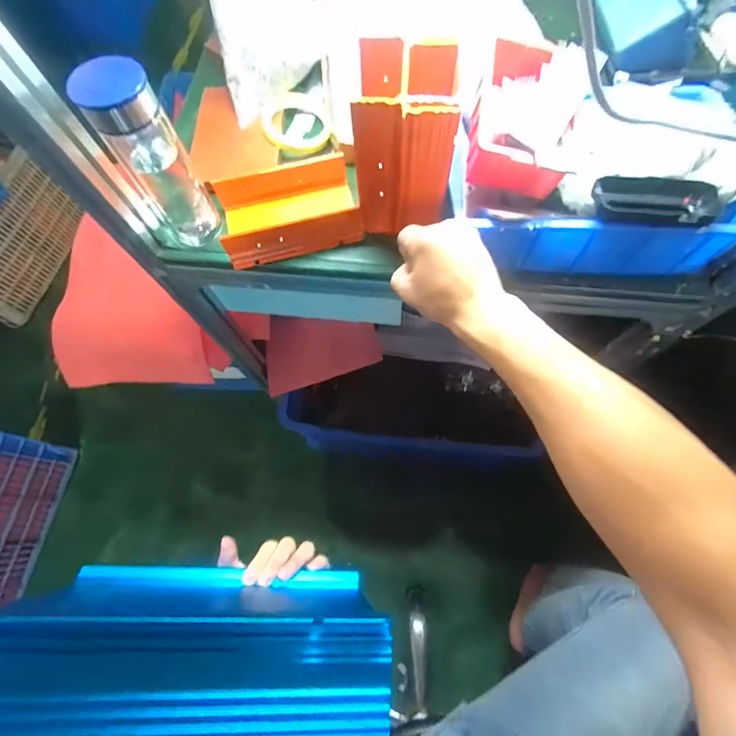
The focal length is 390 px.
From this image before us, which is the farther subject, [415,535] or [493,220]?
[415,535]

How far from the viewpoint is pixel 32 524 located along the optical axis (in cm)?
108.0

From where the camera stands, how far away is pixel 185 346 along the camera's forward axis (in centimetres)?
92.5

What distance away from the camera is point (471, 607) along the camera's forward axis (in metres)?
0.933

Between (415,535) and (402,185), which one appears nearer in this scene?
(402,185)

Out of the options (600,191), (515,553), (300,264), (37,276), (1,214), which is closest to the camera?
(600,191)

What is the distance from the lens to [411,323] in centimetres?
81.4

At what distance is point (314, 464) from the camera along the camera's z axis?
114.4 centimetres

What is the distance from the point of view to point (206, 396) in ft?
3.478

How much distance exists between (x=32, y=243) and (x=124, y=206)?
1216 mm

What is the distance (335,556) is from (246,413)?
18.70 inches

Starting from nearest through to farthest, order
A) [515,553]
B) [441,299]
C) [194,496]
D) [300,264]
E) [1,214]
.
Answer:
[441,299]
[300,264]
[515,553]
[194,496]
[1,214]

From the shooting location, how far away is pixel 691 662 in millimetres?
188

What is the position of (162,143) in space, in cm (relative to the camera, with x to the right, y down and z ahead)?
(-22.1, -24.1, 41.8)

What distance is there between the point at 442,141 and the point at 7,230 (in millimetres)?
1477

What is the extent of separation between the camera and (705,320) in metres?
0.488

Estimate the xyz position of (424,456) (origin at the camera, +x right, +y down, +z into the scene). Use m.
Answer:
(0.160, 0.252, 1.092)

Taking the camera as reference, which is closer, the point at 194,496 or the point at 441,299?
the point at 441,299

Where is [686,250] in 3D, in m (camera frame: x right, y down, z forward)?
(0.337, -0.124, 0.409)

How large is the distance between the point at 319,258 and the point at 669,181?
0.383 meters

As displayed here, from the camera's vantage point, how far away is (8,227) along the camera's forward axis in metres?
1.202

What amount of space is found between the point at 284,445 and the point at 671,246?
98.7cm

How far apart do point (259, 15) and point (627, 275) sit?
1.747 feet
